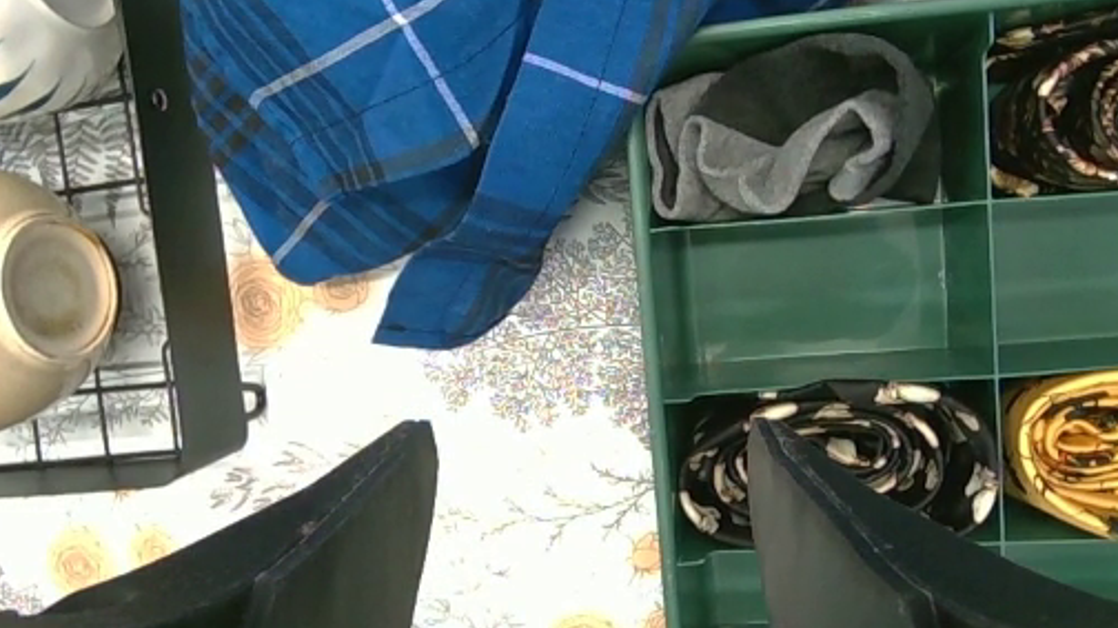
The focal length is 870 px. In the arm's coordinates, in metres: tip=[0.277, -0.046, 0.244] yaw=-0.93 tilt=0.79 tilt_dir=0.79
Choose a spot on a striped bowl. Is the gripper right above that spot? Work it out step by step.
Striped bowl: pixel (3, 27)
Where the gripper would land: (659, 344)
Error right in the image ~ -0.234 m
Error up in the image ~ 0.111 m
Image right, in the arm's axes = (cos(yaw), sin(yaw)) = (cos(-0.93), sin(-0.93)) = (0.598, -0.802)
Image up, in the arm's axes = (-sin(yaw), cos(yaw)) = (0.802, 0.598)
Move = error right * image right + error up * image up = -0.234 * (0.598, -0.802) + 0.111 * (0.802, 0.598) = (-0.051, 0.254) m
New position = tip + move = (0.277, -0.046) + (-0.051, 0.254) = (0.226, 0.208) m
Length of the move = sqrt((-0.051)**2 + 0.254**2) = 0.259 m
Lined up (within 0.02 m)? 0.259 >= 0.02, so no
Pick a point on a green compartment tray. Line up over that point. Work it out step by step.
Green compartment tray: pixel (974, 294)
Where the gripper would land: (659, 344)
Error right in the image ~ 0.111 m
Error up in the image ~ 0.017 m
Image right, in the arm's axes = (cos(yaw), sin(yaw)) = (cos(-0.93), sin(-0.93)) = (0.598, -0.802)
Image up, in the arm's axes = (-sin(yaw), cos(yaw)) = (0.802, 0.598)
Move = error right * image right + error up * image up = 0.111 * (0.598, -0.802) + 0.017 * (0.802, 0.598) = (0.080, -0.079) m
New position = tip + move = (0.277, -0.046) + (0.080, -0.079) = (0.357, -0.125) m
Length of the move = sqrt(0.080**2 + (-0.079)**2) = 0.112 m
Lined up before the move (within 0.02 m)? 0.112 >= 0.02, so no
